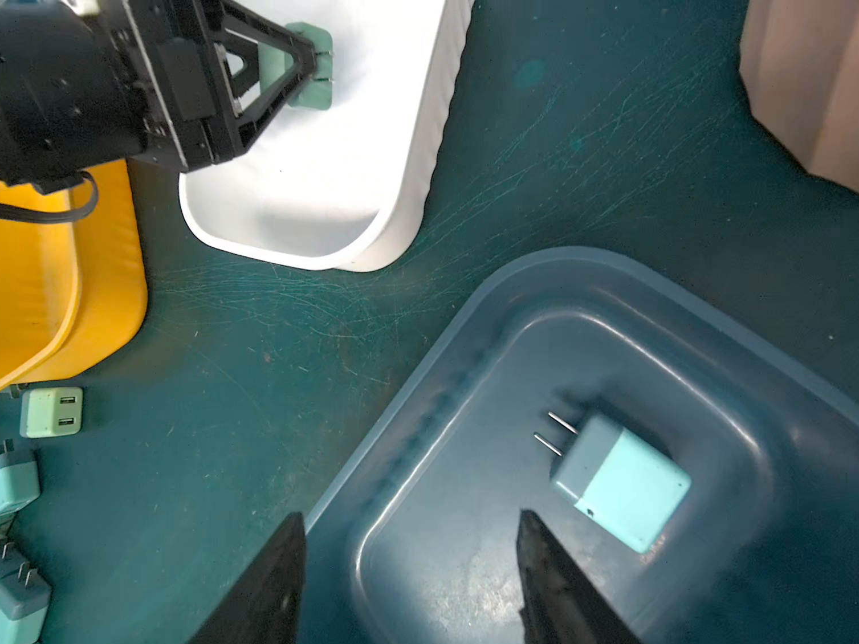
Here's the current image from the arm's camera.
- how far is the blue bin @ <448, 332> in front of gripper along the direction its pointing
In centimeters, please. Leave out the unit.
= 9.4
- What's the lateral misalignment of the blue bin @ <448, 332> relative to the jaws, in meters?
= 0.016 right
